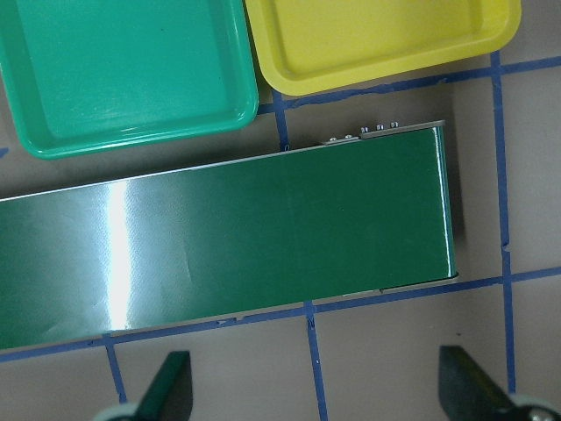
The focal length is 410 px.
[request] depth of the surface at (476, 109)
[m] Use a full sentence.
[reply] The surface at (476, 109) sits 0.443 metres from the camera.
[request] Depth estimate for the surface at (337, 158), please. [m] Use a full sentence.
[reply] Looking through the camera, the surface at (337, 158) is about 0.381 metres away.
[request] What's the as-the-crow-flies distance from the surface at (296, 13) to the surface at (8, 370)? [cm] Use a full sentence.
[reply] The estimated distance from the surface at (8, 370) to the surface at (296, 13) is 53.5 centimetres.
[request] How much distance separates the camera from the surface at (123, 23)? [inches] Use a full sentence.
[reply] From the lens, the surface at (123, 23) is about 16.5 inches away.
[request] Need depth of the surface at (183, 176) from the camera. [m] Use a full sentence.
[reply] Relative to the camera, the surface at (183, 176) sits at a depth of 0.383 metres.
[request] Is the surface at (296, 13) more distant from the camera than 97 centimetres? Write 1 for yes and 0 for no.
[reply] 0
